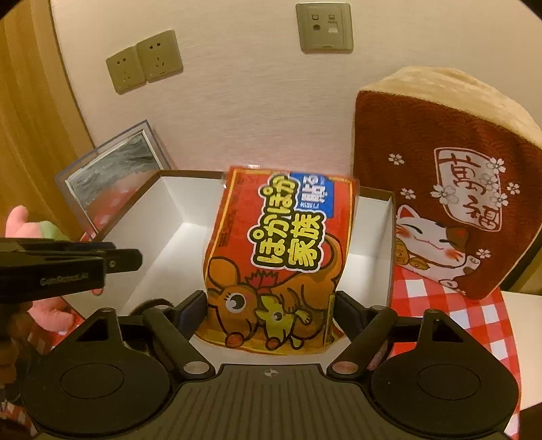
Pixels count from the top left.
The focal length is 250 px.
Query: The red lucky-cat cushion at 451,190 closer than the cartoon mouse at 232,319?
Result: No.
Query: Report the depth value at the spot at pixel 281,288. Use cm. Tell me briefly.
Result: The range from the camera to the spot at pixel 281,288 is 13.3 centimeters.
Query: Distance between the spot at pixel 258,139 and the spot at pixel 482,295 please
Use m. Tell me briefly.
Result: From the spot at pixel 258,139 to the spot at pixel 482,295 it is 0.456 meters.
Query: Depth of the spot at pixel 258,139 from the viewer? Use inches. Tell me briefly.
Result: Looking through the camera, the spot at pixel 258,139 is about 18.1 inches away.
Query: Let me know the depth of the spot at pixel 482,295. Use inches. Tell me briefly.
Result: The distance between the lens and the spot at pixel 482,295 is 9.2 inches.
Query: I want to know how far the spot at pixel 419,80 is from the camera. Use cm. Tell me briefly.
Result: The z-distance from the camera to the spot at pixel 419,80 is 20.3 centimeters.
